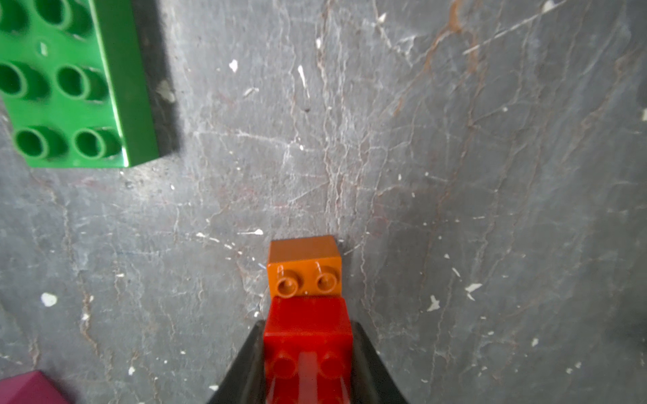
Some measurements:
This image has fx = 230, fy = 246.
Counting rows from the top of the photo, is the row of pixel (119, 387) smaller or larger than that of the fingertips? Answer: larger
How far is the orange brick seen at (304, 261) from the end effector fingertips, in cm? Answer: ~2.8 cm
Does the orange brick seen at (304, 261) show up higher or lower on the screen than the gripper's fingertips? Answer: higher
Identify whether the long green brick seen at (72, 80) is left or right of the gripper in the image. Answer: left
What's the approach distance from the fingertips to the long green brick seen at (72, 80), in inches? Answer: ~0.5 in
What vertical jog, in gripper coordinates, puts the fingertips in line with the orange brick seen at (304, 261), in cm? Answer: up: 2.5 cm
